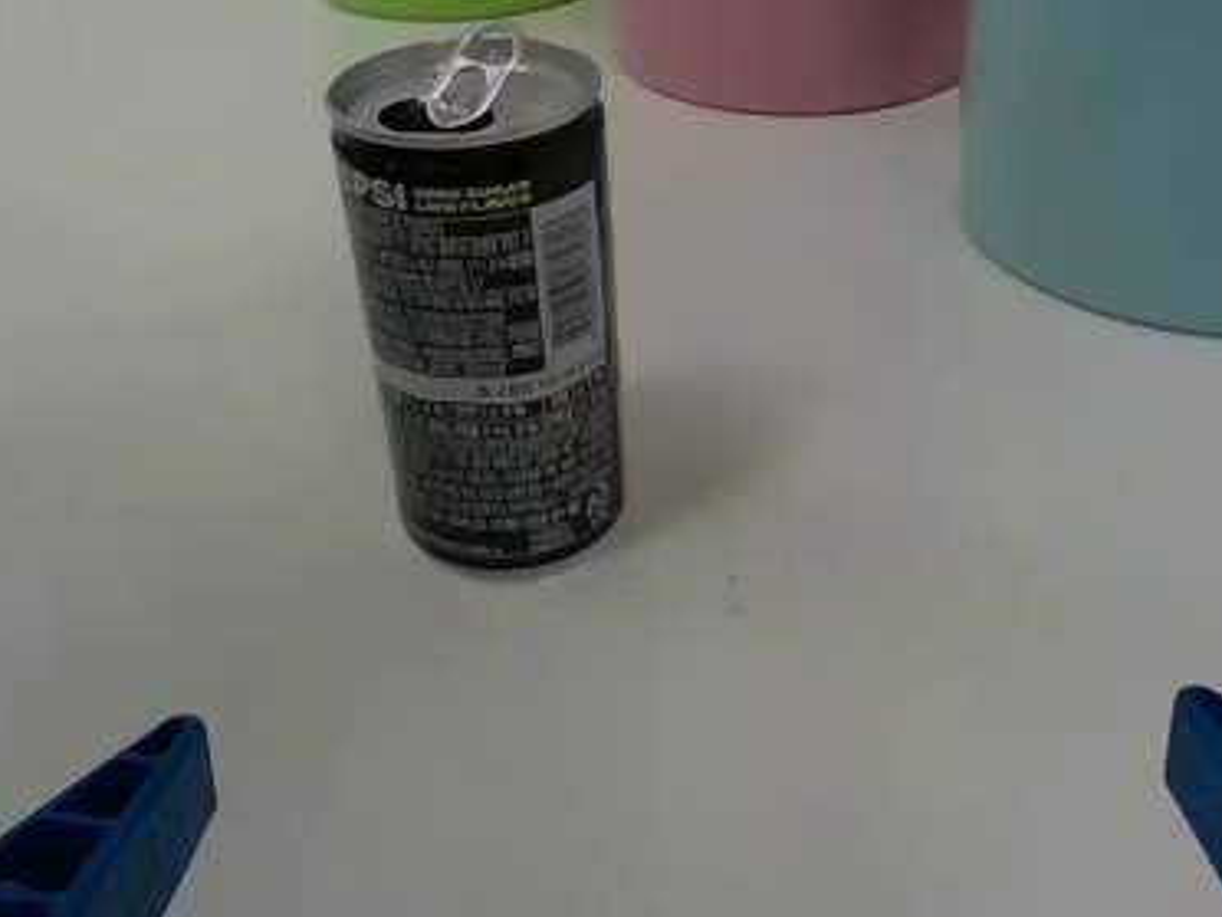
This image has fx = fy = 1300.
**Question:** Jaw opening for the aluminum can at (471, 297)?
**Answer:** Something like 1.9 inches.

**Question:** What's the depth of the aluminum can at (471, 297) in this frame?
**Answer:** The aluminum can at (471, 297) sits about 9.5 inches away.

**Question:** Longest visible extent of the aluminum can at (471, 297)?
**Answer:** 4.4 inches or so.

